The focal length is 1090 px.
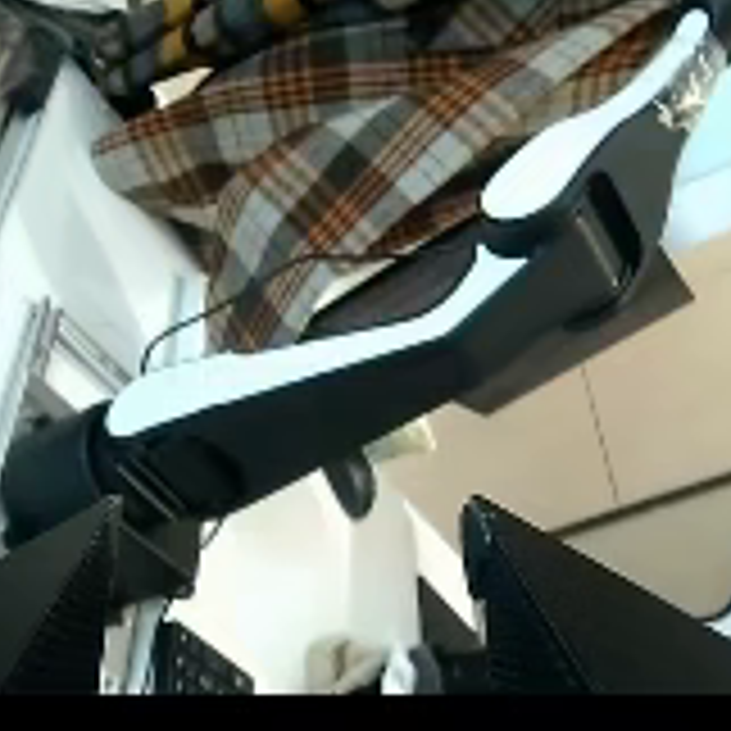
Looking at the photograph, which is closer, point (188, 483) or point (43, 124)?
point (188, 483)

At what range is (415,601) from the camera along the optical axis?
4.344ft

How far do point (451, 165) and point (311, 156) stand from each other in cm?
13.4

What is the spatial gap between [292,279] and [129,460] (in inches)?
10.72

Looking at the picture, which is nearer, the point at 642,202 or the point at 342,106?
the point at 642,202

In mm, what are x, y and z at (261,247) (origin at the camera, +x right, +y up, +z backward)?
(-89, 101, -929)

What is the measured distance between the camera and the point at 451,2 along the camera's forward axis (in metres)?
1.039

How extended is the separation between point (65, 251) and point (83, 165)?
0.138 meters

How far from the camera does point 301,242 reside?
905 millimetres

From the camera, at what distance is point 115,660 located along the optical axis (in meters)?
0.760

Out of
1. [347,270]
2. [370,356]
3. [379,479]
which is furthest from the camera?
[379,479]

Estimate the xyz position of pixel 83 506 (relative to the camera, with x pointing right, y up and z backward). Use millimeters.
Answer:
(-183, -92, -709)

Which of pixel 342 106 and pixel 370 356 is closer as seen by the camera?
pixel 370 356

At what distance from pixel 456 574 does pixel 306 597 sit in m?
0.460

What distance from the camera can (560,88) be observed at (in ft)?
3.114

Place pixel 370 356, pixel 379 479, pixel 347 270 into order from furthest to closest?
pixel 379 479 > pixel 347 270 > pixel 370 356

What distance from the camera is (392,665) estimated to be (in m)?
1.023

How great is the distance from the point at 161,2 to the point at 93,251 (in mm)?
297

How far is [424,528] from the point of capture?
57.02 inches

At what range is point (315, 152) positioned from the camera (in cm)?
92.7

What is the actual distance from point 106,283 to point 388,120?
30.7cm

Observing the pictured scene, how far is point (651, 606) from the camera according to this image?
116 millimetres

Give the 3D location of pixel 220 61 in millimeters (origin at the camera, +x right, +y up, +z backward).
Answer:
(-147, 309, -1094)
